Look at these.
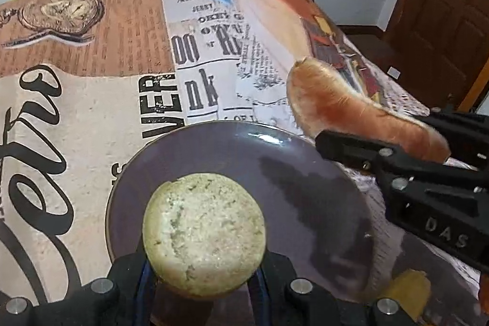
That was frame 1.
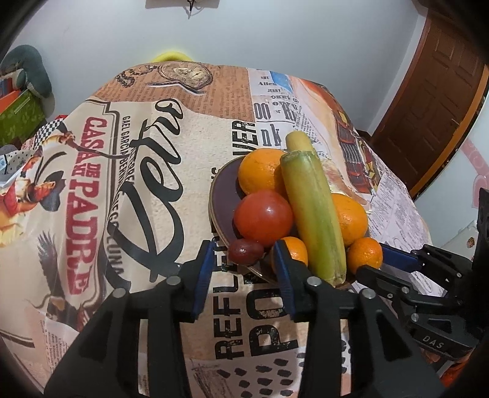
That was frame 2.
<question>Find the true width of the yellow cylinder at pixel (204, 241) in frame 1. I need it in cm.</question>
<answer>3.9 cm</answer>
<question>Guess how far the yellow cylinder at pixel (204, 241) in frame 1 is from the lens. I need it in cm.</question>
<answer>8.6 cm</answer>
